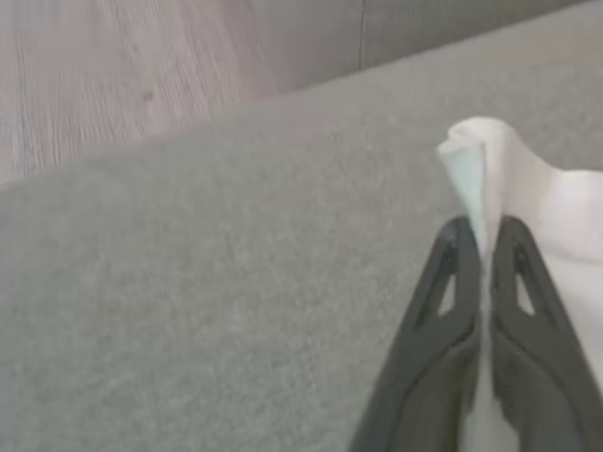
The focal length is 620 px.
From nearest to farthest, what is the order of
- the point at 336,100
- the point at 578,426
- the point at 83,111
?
the point at 578,426
the point at 336,100
the point at 83,111

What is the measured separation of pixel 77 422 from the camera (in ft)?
0.53

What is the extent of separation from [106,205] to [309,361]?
0.284ft

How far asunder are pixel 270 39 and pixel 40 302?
322mm

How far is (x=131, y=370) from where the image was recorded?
168 mm

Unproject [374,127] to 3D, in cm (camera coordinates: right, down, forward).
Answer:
(2.4, -3.3, 20.5)

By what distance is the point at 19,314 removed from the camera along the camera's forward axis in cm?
18.7

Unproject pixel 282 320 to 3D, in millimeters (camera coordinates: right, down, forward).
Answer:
(-4, 24, 166)

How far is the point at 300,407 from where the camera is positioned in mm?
151

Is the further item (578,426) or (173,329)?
(173,329)

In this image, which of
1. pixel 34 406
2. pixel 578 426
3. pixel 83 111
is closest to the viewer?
pixel 578 426

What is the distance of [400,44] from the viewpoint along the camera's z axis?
355mm

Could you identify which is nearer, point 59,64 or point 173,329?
point 173,329

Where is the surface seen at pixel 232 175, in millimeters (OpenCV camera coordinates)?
(-20, -16, 203)

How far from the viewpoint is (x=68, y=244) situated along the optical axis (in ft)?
0.66

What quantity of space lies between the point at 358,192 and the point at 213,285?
0.155ft

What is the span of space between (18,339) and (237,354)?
57mm

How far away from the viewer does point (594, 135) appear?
7.08 inches

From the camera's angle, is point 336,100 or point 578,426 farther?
point 336,100

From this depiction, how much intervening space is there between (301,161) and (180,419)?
0.271 ft

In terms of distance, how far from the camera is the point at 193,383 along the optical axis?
161 mm

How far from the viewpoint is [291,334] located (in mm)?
163

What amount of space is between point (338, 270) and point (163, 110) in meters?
0.59
